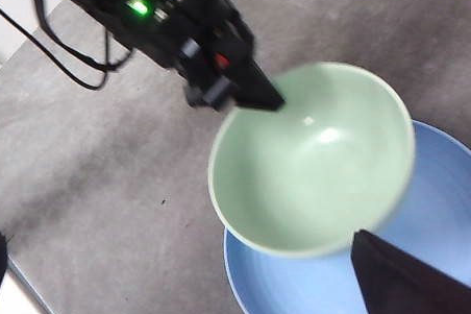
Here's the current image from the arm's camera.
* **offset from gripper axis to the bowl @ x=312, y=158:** right by 99 mm, then down by 73 mm
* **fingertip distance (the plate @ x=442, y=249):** 274 mm
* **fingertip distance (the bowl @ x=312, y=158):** 251 mm
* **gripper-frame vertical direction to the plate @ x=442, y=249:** down
